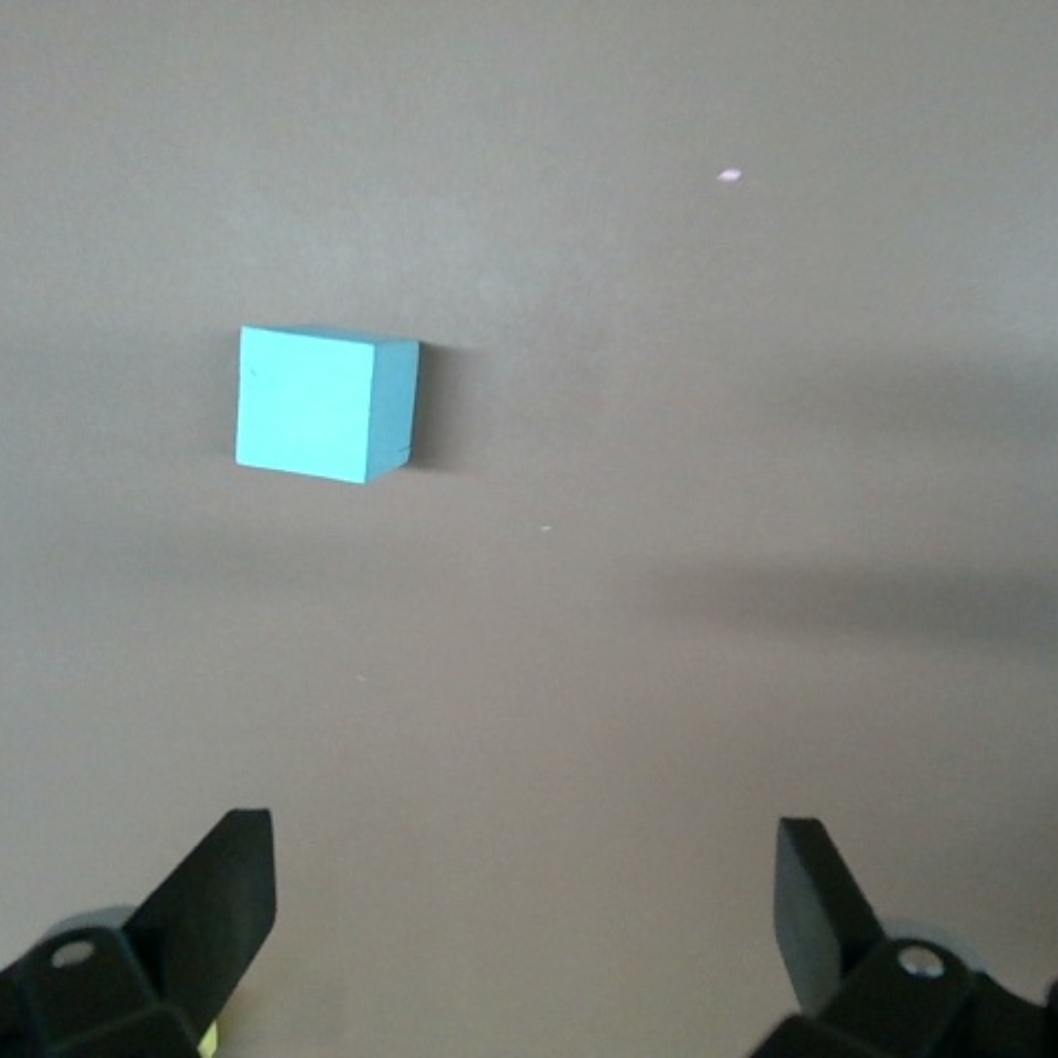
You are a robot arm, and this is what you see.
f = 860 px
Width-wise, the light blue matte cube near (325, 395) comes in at 7.7 centimeters.
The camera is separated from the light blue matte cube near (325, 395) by 35.6 centimeters.
